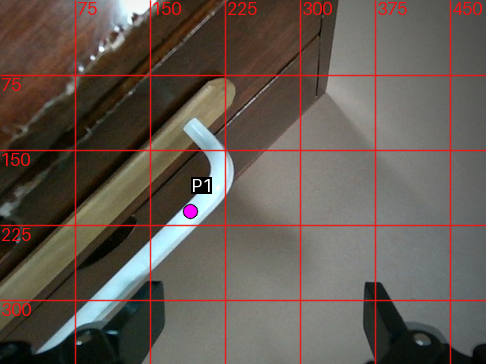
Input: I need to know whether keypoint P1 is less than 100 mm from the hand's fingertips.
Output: yes
